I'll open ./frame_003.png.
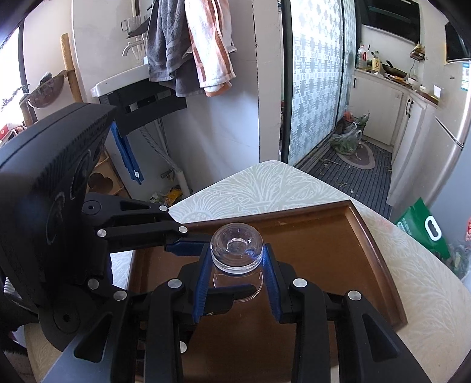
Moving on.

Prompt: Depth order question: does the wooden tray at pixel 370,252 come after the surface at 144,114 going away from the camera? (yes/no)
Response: No.

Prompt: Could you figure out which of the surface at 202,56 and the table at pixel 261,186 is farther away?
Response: The surface at 202,56.

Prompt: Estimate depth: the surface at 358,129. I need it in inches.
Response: Roughly 48.9 in.

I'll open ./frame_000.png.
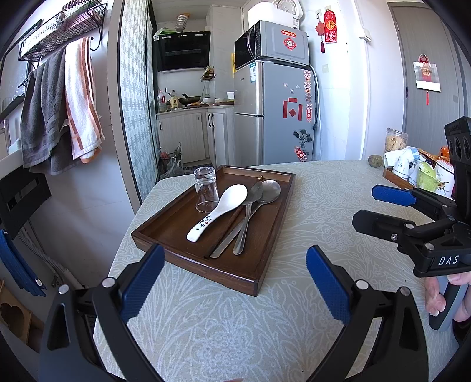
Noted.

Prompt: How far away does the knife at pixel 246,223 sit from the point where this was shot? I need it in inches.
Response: Roughly 9.7 in.

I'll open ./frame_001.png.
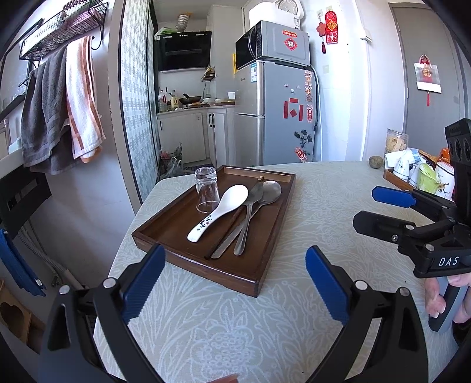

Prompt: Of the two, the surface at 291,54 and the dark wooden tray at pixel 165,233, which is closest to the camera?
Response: The dark wooden tray at pixel 165,233.

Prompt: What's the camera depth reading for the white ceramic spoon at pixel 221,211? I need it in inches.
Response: Roughly 10.8 in.

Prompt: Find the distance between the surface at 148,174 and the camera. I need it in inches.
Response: Roughly 49.9 in.

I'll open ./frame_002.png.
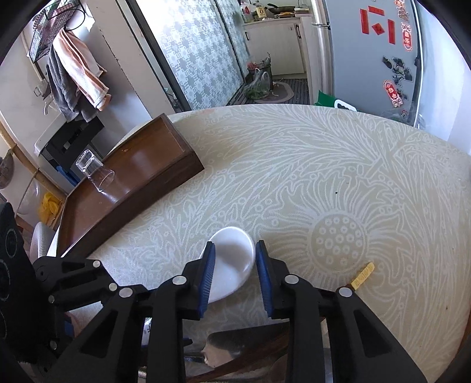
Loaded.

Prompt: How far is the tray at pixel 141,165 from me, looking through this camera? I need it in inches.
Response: Roughly 9.3 in.

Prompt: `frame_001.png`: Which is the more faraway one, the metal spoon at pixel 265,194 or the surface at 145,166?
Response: The surface at 145,166.

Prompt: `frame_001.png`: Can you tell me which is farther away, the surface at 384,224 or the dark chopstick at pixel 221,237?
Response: The dark chopstick at pixel 221,237.

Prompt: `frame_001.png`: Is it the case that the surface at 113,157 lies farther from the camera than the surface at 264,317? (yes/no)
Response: Yes.

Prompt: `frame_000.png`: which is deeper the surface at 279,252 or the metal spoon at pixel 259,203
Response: The metal spoon at pixel 259,203.

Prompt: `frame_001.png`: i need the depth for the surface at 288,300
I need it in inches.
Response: Roughly 6.2 in.

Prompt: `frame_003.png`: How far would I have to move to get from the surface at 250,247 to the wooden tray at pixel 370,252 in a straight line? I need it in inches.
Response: Roughly 6.3 in.

